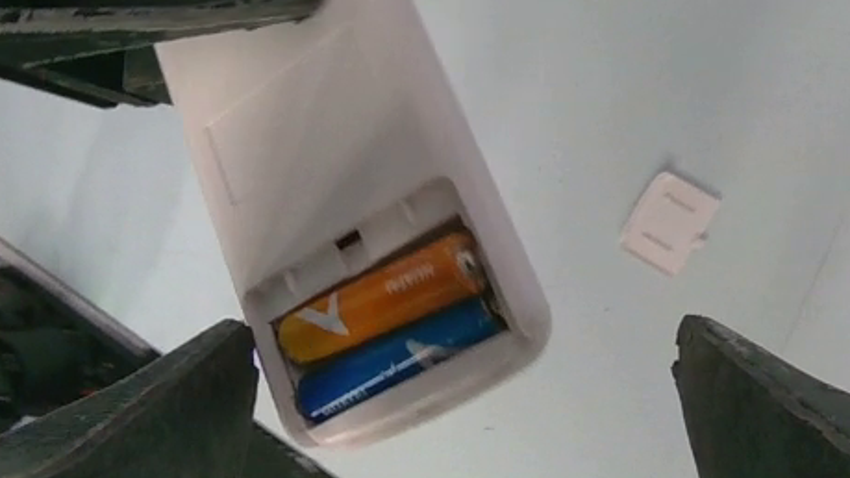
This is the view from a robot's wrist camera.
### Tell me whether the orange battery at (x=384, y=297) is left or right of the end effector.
left

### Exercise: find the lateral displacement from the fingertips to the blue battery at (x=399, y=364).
left by 1.2 cm

